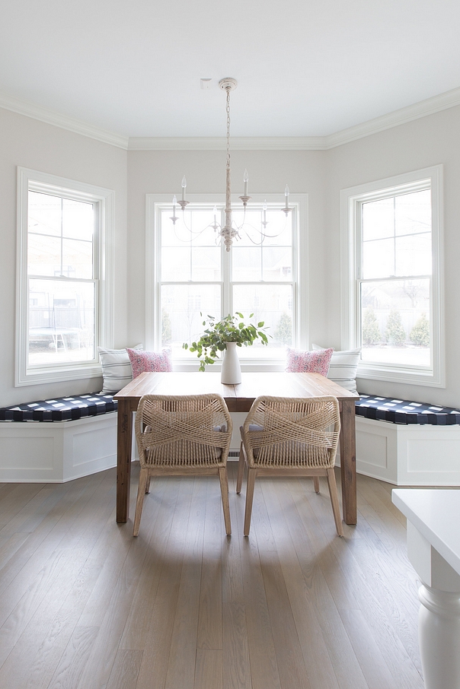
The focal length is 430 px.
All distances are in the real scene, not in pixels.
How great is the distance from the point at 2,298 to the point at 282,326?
242 cm

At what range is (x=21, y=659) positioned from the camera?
1.53 meters

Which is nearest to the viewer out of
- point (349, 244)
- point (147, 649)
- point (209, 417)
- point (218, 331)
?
point (147, 649)

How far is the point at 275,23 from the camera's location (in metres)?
2.41

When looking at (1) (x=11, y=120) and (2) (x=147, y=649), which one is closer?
(2) (x=147, y=649)

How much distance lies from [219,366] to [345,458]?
1.83 m

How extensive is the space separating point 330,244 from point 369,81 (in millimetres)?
1366

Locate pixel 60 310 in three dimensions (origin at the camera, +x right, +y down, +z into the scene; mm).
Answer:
(-1475, -297, 3727)

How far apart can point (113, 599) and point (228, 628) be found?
52cm

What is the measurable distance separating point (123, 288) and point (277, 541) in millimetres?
2688

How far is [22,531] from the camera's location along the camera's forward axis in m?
2.46

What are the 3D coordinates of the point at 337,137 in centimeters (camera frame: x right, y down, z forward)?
(99, -190, 385)

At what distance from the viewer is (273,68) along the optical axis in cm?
285

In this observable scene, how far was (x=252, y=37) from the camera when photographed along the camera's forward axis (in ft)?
8.30

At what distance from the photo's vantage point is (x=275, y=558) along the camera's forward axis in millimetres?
2162

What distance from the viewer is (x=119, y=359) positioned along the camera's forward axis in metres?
3.80

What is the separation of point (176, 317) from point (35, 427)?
62.7 inches

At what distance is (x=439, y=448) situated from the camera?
10.3ft

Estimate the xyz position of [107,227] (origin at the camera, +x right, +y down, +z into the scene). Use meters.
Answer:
(-1.14, -1.08, 3.93)

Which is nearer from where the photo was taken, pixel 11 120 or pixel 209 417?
pixel 209 417

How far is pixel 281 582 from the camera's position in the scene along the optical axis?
1971mm

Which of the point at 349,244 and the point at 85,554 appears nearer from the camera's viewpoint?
the point at 85,554

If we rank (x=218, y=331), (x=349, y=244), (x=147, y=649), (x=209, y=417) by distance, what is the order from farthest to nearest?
(x=349, y=244)
(x=218, y=331)
(x=209, y=417)
(x=147, y=649)
